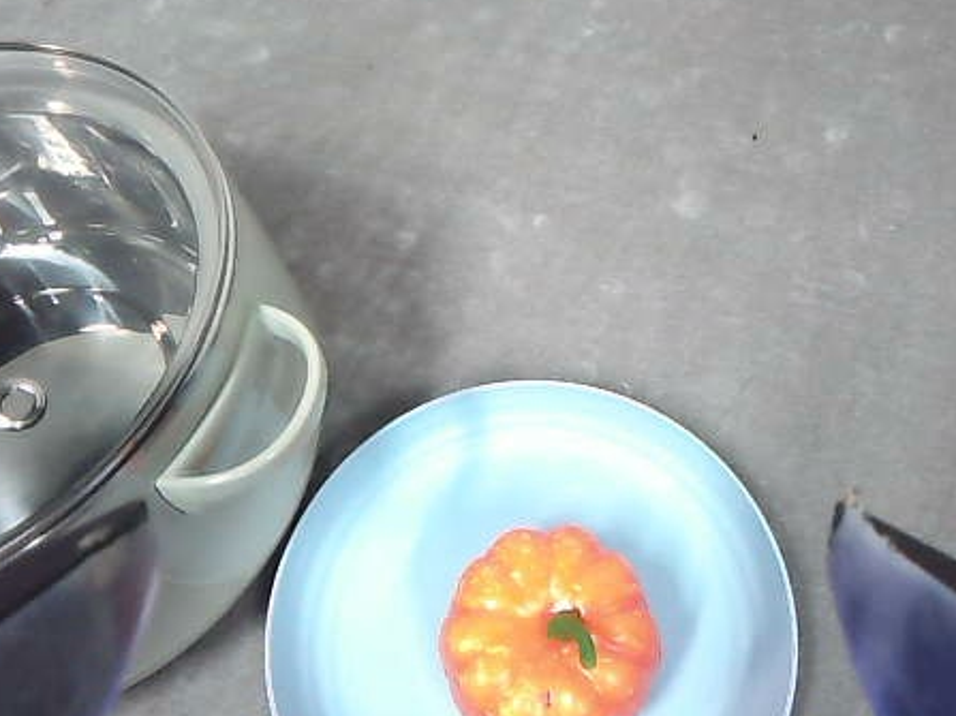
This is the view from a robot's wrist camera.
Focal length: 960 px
**If I flick the blue plate located at (715,687) sideways toward whichever left-or-right border of the image is farthest, does it go right or left? Format: JSON**
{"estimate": "left"}

**Does the part of the blue plate located at (715,687) lie within pixel columns 0 to width / 2? Format: JSON**
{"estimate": "no"}

